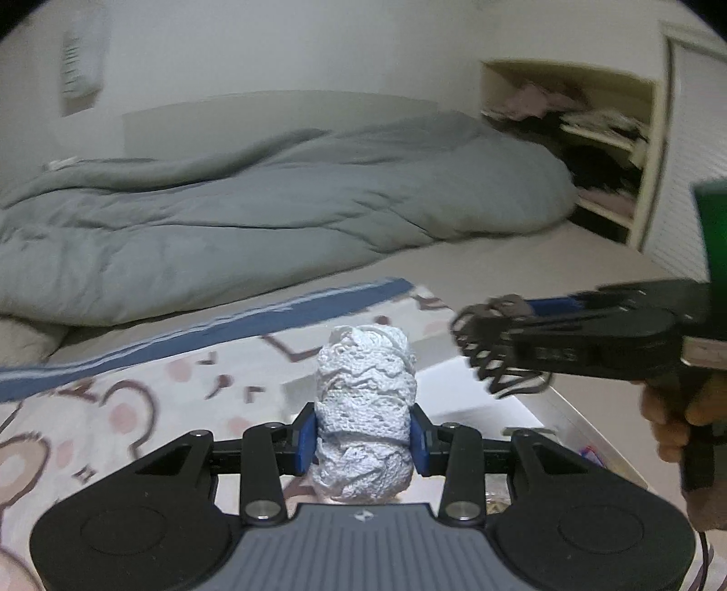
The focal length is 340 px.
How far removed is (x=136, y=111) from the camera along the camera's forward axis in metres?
0.69

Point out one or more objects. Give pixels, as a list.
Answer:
- white lace roll (366,414)

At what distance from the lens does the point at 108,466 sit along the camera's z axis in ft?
0.94

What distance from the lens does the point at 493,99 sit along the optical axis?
3.903ft

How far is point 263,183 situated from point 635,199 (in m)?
1.21

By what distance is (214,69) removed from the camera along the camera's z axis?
2.429 feet

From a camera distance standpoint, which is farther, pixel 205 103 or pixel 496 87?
pixel 496 87

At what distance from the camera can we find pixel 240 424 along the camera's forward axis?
14.16 inches

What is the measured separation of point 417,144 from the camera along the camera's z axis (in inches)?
37.24

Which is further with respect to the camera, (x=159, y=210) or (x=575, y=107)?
(x=575, y=107)

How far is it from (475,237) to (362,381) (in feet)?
2.75

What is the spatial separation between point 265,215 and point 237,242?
0.08m

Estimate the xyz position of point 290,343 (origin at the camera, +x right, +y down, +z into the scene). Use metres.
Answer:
(-0.099, 0.016, 0.457)

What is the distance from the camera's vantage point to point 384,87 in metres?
1.02

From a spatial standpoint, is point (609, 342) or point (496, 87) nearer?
point (609, 342)

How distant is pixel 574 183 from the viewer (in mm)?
1045

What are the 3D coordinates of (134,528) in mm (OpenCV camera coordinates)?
(-44, 38, 46)

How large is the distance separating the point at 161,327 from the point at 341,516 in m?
0.58
